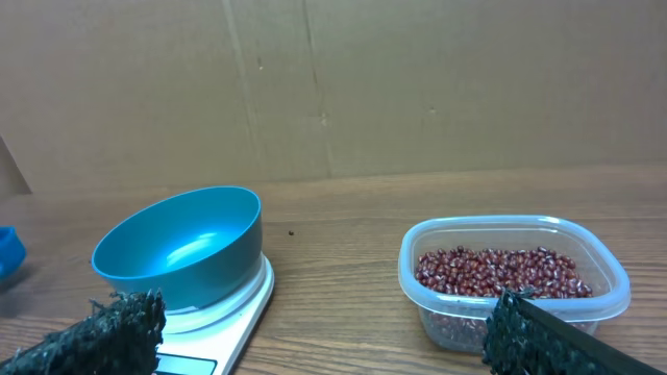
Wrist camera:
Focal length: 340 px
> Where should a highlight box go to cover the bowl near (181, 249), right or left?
left
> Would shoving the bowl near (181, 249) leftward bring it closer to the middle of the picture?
no
